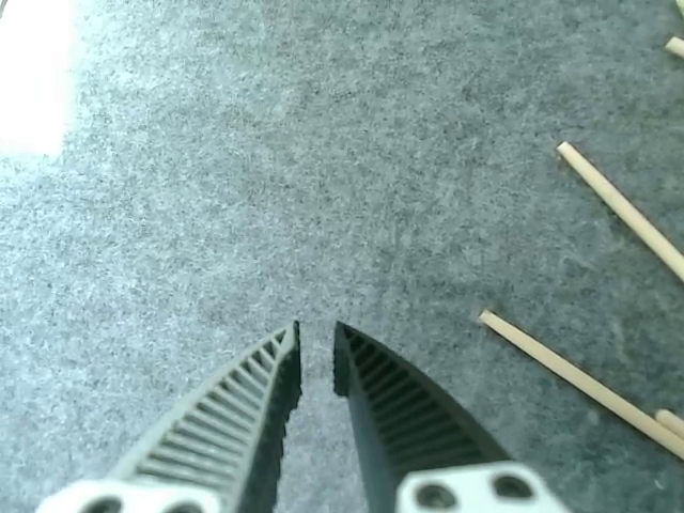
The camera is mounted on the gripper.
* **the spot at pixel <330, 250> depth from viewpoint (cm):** 19.8
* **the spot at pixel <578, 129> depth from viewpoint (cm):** 19.1
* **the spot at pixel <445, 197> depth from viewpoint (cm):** 19.4
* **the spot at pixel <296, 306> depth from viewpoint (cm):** 19.6
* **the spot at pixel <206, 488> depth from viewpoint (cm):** 7.6
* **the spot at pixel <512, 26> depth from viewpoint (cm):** 20.4
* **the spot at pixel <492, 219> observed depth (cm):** 19.0
